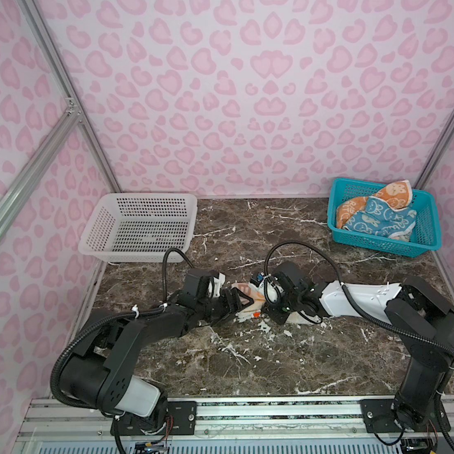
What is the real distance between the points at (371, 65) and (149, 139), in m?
0.74
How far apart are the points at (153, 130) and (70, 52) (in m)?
0.30
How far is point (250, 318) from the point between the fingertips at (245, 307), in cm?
4.1
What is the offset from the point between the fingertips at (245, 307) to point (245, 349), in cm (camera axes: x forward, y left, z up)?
-3.8, -0.2, -10.8
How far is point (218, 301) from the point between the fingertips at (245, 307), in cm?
11.5
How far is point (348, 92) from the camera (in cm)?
95.1
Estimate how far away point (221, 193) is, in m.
1.26
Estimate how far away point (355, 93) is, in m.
0.95
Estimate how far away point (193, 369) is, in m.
0.82
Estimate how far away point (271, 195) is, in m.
1.26
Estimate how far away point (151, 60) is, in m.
0.88
